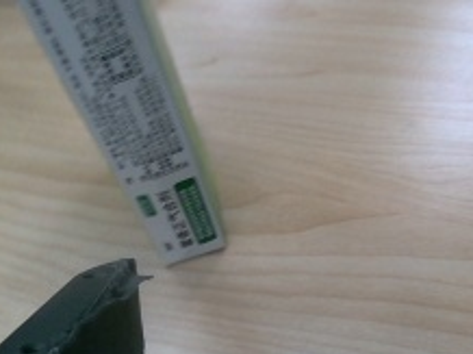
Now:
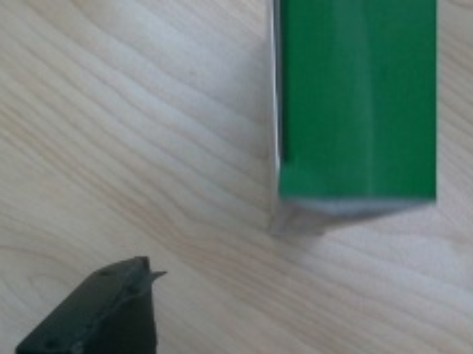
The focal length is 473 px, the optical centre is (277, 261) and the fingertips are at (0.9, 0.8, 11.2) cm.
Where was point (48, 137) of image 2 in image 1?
out of view
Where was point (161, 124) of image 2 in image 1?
[51, 214]
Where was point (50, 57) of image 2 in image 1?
out of view
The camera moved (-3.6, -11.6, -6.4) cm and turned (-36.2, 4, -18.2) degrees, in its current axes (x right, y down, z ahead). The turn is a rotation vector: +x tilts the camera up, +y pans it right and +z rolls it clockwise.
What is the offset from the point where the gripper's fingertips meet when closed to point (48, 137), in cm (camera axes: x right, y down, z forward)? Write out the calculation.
Match in image 1: out of view, so can't triangulate
Depth by eye ≈ 21.2 cm
Right of the camera = (x - centre x) * depth / focal length = (48 - 277) * 21.2 / 473 = -10.3 cm
Down from the camera = (y - centre y) * depth / focal length = (137 - 261) * 21.2 / 473 = -5.6 cm
From the fingertips = (right, down, depth) - fingertips = (-10.3, -5.6, 21.2) - (0.9, 0.8, 11.2) = (-11.2, -6.4, 10.0) cm
Would closing now pinch that exact spot? no
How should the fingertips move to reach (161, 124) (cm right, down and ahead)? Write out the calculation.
Match in image 1: (51, 214)
Lens distortion: small
Corrected for the turn = (51, 214) rotated by (36.2, -4, 18.2) degrees = (3, -298)
Parallax in y = -298 - 124 = -422 px
Pixels from centre = -298 - 261 = -559 px
Depth = (focal length * move down - pixels from centre * move ahead) / parallax = (473 * (-11.6) - (-559) * (-6.4)) / (-422) = (-5486.8 - 3577.6) / (-422) = -9064.4 / (-422) = 21.5 cm
Right of the camera = (x - centre x) * depth / focal length = (161 - 277) * 21.5 / 473 = -5.3 cm
Down from the camera = (y - centre y) * depth / focal length = (124 - 261) * 21.5 / 473 = -6.2 cm
From the fingertips = (right, down, depth) - fingertips = (-5.3, -6.2, 21.5) - (0.9, 0.8, 11.2) = (-6.2, -7.0, 10.3) cm
Would closing now pinch that exact spot? no
